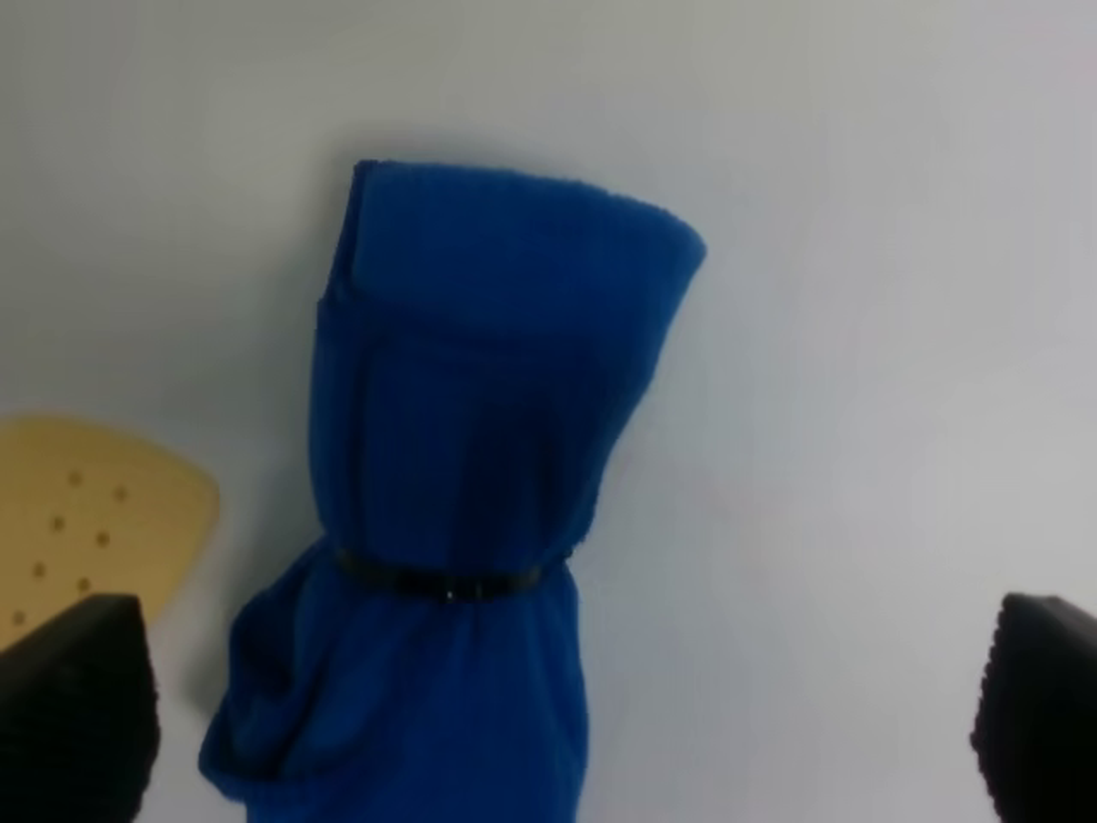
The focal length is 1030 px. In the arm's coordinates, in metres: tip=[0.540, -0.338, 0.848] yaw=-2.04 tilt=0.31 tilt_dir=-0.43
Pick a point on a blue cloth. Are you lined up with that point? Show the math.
Blue cloth: pixel (497, 307)
Spot straight below the gripper: (573, 546)
Gap right in the image: about -0.014 m
Gap up in the image: about 0.045 m
Image right, in the arm's axes = (cos(yaw), sin(yaw)) = (cos(-2.04), sin(-2.04)) = (-0.452, -0.892)
Image up, in the arm's axes = (-sin(yaw), cos(yaw)) = (0.892, -0.452)
Move = gap right * image right + gap up * image up = -0.014 * (-0.452, -0.892) + 0.045 * (0.892, -0.452) = (0.046, -0.008) m
Goal = tip + move = (0.540, -0.338) + (0.046, -0.008) = (0.586, -0.346) m
Length of the move = sqrt(0.046^2 + (-0.008)^2) = 0.047 m
Lined up (within 0.02 m)? 0.047 >= 0.02, so no
